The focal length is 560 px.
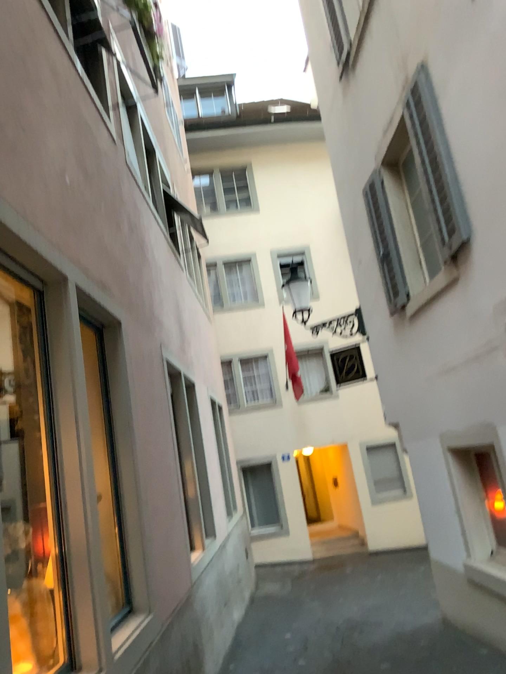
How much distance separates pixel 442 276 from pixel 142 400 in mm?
2652

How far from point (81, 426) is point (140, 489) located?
109cm

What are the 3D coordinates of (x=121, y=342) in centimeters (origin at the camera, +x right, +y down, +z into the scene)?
(-98, 9, 420)

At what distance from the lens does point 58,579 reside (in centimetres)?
288

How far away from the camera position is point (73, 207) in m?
3.50

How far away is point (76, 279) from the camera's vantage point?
3.29 m

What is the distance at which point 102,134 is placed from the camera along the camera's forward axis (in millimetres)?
4781

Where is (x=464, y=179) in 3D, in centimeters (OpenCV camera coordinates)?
(156, -111, 412)

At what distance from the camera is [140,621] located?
10.9 feet

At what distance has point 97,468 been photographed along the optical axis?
3877 millimetres

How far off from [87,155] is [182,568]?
333 cm

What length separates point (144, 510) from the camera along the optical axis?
3.91 metres

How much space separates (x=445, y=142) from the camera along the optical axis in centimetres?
426

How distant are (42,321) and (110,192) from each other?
1.90 m

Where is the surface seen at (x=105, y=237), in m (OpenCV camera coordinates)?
(-1.09, -0.69, 4.18)

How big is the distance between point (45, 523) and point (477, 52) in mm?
3898

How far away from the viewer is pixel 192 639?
4.46m
